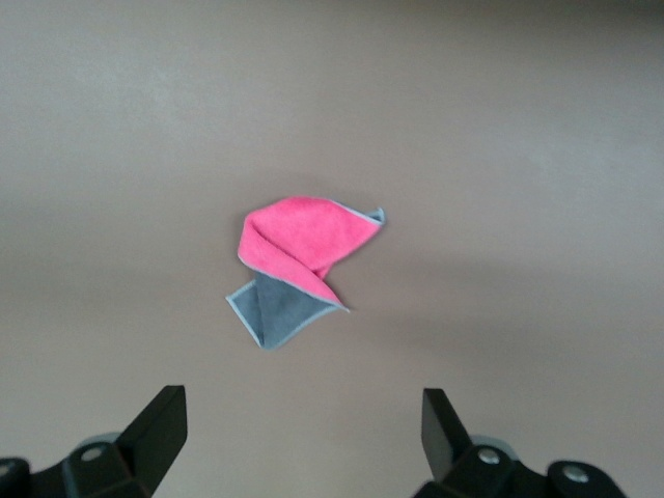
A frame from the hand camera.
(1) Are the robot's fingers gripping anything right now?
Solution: No, the two black fingers are apart with nothing held between them.
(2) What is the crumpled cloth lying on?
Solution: It is lying on a plain, light greyish-beige surface.
(3) What distance is pixel (83, 141) from the camera at?
Solution: 49.3 centimeters.
(4) Which one's further back, pixel (501, 439) or pixel (449, 95)?
Solution: Pixel (501, 439).
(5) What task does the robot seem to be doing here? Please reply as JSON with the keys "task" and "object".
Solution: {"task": "possibly getting ready to pick up or fold", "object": "two-coloured cloth"}
(6) What's the distance to pixel (519, 377) from the camera position?
Solution: 56.5 centimeters.
(7) Compute the depth of the towel at (299, 265) in camera coordinates.
Solution: 51.6 centimeters.
